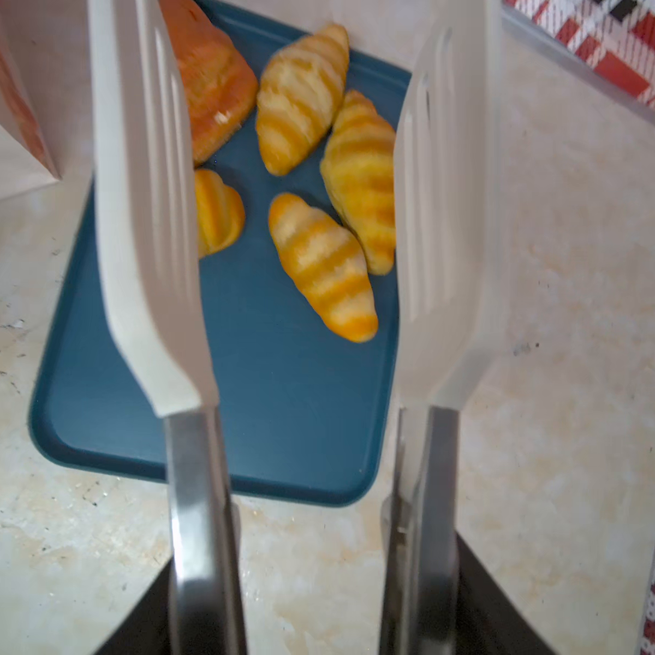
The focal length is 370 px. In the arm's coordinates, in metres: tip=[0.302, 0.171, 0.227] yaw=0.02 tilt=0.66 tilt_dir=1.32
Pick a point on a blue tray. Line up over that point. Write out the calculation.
Blue tray: at (303, 383)
Spot straight below the gripper: (259, 429)
Offset right in the picture ≈ 0.036 m
Offset up in the picture ≈ 0.034 m
Picture right, in the arm's axes = (cos(yaw), sin(yaw)) = (cos(0.02), sin(0.02)) = (1.000, 0.020)
Picture up, in the arm's axes = (-sin(yaw), cos(yaw)) = (-0.020, 1.000)
Move = offset right × picture right + offset up × picture up = 0.036 × (1.000, 0.020) + 0.034 × (-0.020, 1.000) = (0.035, 0.035) m
Target = tip + move = (0.302, 0.171) + (0.035, 0.035) = (0.337, 0.206) m
Distance to move = √(0.035² + 0.035²) = 0.049 m
Lined up to begin with (within 0.02 m)? 0.049 ≥ 0.02, so no
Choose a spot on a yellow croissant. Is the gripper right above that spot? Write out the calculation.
Yellow croissant: at (303, 78)
Spot straight below the gripper: (259, 429)
Offset right in the picture ≈ 0.026 m
Offset up in the picture ≈ 0.257 m
Picture right, in the arm's axes = (cos(yaw), sin(yaw)) = (cos(0.02), sin(0.02)) = (1.000, 0.020)
Picture up, in the arm's axes = (-sin(yaw), cos(yaw)) = (-0.020, 1.000)
Move = offset right × picture right + offset up × picture up = 0.026 × (1.000, 0.020) + 0.257 × (-0.020, 1.000) = (0.021, 0.258) m
Target = tip + move = (0.302, 0.171) + (0.021, 0.258) = (0.323, 0.429) m
Distance to move = √(0.021² + 0.258²) = 0.259 m
Lined up (within 0.02 m)? 0.259 ≥ 0.02, so no
